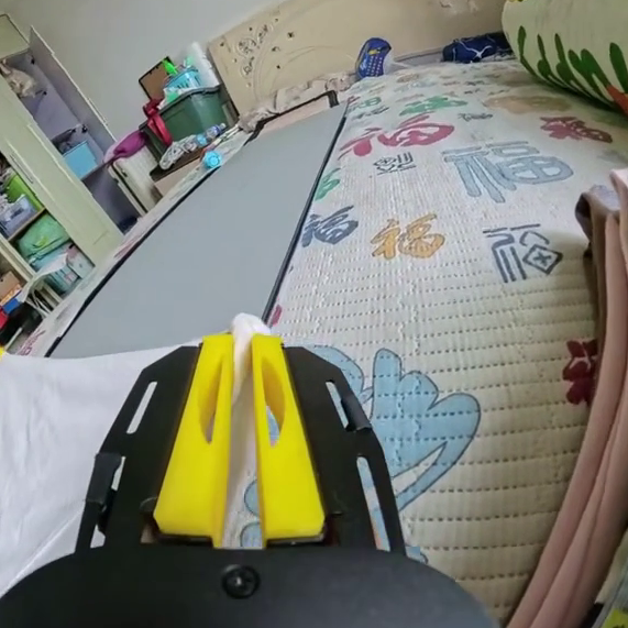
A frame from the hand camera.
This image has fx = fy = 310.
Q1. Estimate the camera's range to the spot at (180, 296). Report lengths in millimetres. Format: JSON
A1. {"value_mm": 410}

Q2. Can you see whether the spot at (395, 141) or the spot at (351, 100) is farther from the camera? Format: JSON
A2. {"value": "spot at (351, 100)"}

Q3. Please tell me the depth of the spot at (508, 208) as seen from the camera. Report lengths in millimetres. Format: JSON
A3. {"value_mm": 320}

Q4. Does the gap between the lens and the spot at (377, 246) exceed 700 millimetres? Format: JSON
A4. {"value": false}

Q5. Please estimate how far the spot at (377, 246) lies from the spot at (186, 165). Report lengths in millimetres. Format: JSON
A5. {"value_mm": 2126}

